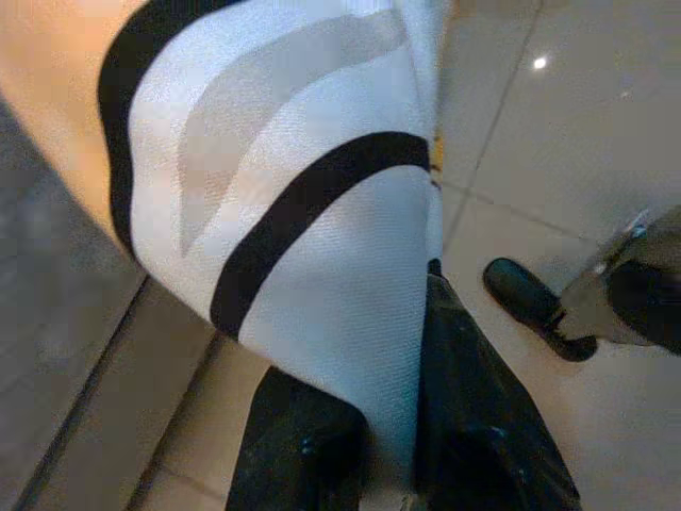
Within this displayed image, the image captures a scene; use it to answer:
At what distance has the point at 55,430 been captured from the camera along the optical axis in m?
0.35

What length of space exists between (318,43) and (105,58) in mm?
35

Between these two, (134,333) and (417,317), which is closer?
(417,317)

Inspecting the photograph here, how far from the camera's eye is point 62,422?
1.181ft

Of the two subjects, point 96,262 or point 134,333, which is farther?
point 134,333

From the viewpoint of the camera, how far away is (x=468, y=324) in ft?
0.23

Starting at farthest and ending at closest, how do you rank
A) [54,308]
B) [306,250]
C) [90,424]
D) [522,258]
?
[522,258] → [90,424] → [54,308] → [306,250]

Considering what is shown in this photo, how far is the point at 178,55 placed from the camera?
0.209ft

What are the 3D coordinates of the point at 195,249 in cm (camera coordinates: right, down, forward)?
(-2.4, -0.1, 6.8)

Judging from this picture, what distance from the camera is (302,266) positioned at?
6.0 centimetres

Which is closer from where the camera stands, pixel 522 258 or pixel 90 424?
pixel 90 424

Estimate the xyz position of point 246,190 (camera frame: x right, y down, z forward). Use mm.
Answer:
(-14, -9, 63)

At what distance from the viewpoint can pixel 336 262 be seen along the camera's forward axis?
6.0 cm

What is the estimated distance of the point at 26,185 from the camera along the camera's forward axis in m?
0.25

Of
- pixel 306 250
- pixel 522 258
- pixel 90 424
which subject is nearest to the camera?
pixel 306 250

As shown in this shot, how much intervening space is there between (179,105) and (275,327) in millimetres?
36

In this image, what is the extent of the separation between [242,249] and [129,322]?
392 mm

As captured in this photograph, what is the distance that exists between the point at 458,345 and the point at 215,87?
0.170ft

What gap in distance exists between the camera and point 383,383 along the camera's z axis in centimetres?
6.1

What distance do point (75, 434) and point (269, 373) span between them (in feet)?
1.36

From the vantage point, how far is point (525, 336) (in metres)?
0.64

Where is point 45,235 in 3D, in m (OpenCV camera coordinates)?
(-0.189, -0.012, 0.271)

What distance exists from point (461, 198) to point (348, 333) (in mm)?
678
